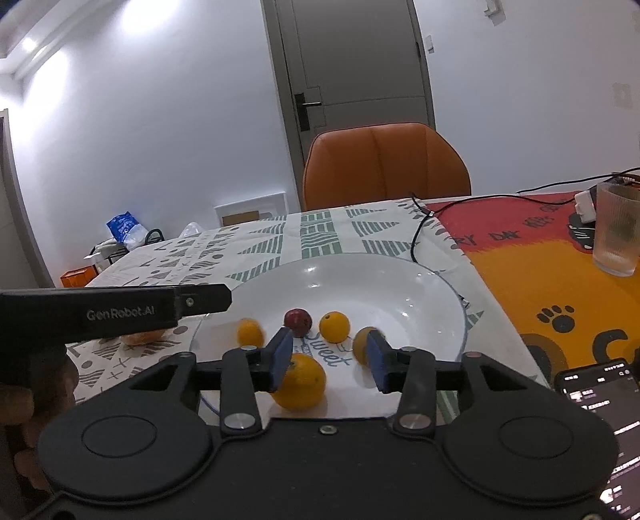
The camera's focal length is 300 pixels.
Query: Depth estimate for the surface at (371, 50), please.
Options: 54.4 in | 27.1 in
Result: 54.4 in
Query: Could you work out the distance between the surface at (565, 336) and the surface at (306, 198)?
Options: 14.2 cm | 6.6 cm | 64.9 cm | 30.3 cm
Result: 64.9 cm
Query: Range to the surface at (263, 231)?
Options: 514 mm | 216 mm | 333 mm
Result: 514 mm
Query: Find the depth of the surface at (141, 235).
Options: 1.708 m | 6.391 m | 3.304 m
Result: 1.708 m
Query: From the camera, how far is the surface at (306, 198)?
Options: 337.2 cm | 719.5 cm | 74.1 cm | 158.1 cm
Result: 74.1 cm
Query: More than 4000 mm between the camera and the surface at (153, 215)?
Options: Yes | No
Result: No
